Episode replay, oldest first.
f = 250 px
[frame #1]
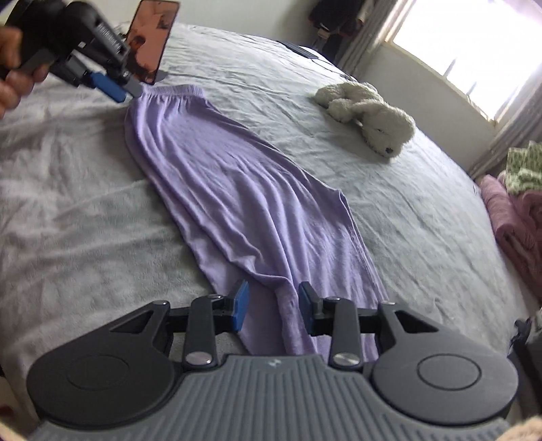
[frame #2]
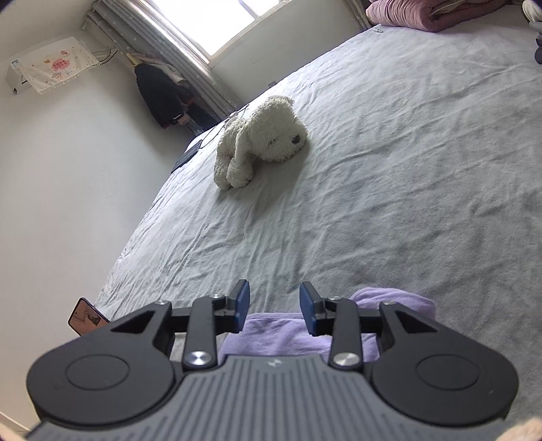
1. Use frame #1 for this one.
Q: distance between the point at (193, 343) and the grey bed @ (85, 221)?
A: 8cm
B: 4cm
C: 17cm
C
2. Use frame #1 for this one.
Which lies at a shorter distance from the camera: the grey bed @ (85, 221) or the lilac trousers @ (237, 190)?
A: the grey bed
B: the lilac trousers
A
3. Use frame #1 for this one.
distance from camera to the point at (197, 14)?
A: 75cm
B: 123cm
B
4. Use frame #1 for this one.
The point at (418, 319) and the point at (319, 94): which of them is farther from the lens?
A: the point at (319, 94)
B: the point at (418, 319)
A
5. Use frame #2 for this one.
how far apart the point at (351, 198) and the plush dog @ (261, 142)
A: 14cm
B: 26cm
B
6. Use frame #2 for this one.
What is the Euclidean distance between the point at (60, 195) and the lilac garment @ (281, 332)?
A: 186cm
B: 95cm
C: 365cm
A
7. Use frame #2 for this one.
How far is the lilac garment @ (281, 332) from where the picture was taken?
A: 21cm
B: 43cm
A
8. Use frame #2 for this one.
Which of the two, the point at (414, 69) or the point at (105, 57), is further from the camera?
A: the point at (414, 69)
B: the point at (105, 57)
B
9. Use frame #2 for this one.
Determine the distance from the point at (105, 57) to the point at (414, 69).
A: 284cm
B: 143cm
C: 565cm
A
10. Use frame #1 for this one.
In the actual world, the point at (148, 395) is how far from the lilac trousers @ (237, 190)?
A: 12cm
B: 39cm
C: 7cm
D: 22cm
D
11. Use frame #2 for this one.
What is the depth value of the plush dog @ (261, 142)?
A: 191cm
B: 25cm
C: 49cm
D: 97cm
C
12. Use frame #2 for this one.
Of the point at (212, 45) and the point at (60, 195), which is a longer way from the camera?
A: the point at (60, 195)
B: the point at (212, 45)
B
